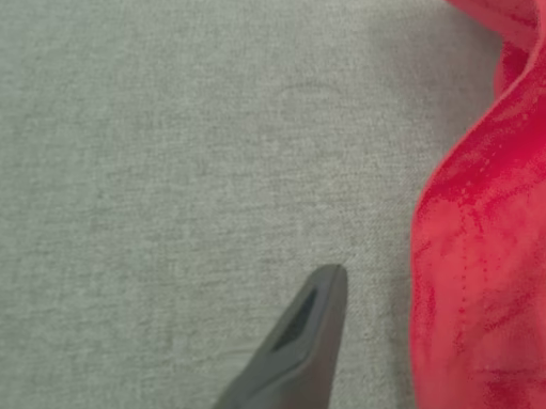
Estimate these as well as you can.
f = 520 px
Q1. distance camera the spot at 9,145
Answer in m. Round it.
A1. 0.19 m.

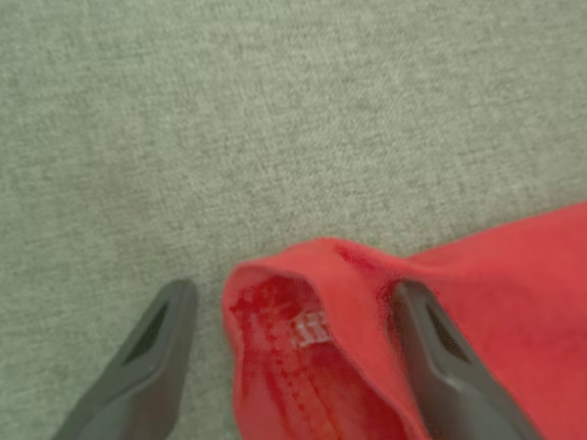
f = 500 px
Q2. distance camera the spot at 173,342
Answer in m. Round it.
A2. 0.08 m.

